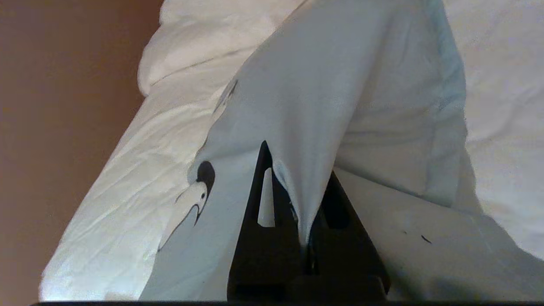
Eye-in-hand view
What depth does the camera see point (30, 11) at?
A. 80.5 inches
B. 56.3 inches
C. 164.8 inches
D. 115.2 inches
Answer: B.
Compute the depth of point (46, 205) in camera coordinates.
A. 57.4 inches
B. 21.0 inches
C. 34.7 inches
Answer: A.
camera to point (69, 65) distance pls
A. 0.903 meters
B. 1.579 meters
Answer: B.
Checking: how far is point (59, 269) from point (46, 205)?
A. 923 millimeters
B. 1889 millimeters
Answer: A.
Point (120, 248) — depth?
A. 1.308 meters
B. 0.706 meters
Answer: B.
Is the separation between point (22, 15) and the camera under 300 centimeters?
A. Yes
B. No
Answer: A.
